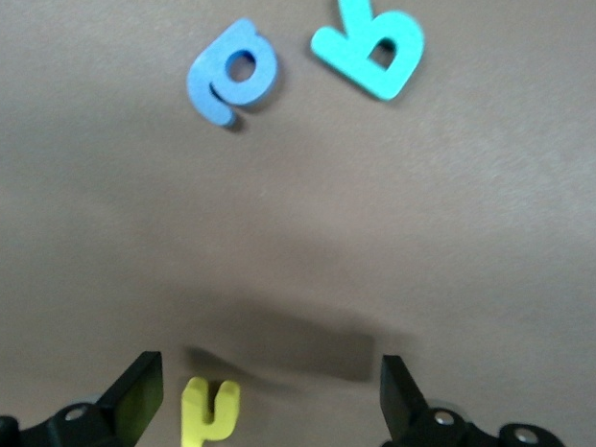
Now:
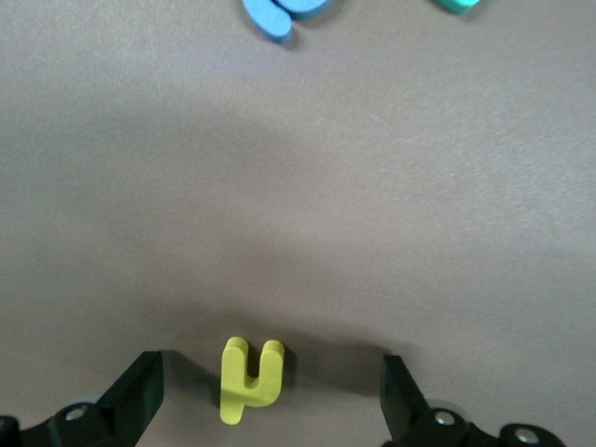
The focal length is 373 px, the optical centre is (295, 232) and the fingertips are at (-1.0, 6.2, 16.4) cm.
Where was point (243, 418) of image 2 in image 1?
out of view
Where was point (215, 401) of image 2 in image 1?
[179, 433]
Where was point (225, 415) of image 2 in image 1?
out of view
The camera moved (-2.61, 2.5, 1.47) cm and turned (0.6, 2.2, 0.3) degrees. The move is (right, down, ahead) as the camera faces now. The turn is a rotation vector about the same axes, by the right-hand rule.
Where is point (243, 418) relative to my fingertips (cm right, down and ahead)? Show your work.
In image 1: out of view, so can't triangulate
Depth ≈ 15.2 cm
Right of the camera = (x - centre x) * depth / focal length = (243 - 295) * 15.2 / 373 = -2.1 cm
Down from the camera = (y - centre y) * depth / focal length = (418 - 232) * 15.2 / 373 = 7.6 cm
Offset = (right, down, depth) - fingertips = (-2.1, 7.6, 15.2) - (-1.0, 6.2, 16.4) = (-1.1, 1.4, -1.2) cm
Is that point where the fingertips would close? maybe
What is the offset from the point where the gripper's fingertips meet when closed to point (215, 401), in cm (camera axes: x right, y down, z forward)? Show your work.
In image 1: (179, 433)
Lens distortion: small
Corrected for the turn = (179, 433) rotated by (-0.6, -2.2, -0.3) degrees = (163, 441)
Disparity in x = 163 - 215 = -52 px
Pixels from centre = 163 - 295 = -132 px
Depth = (focal length * move right - pixels from centre * move ahead) / disparity = (373 * (-2.61) - (-132) * 1.47) / (-52) = (-973.53 - (-194.04)) / (-52) = -779.49 / (-52) = 15.0 cm
Right of the camera = (x - centre x) * depth / focal length = (215 - 295) * 15.0 / 373 = -3.2 cm
Down from the camera = (y - centre y) * depth / focal length = (401 - 232) * 15.0 / 373 = 6.8 cm
Offset = (right, down, depth) - fingertips = (-3.2, 6.8, 15.0) - (-1.0, 6.2, 16.4) = (-2.2, 0.6, -1.4) cm
Is that point where the fingertips would close? maybe
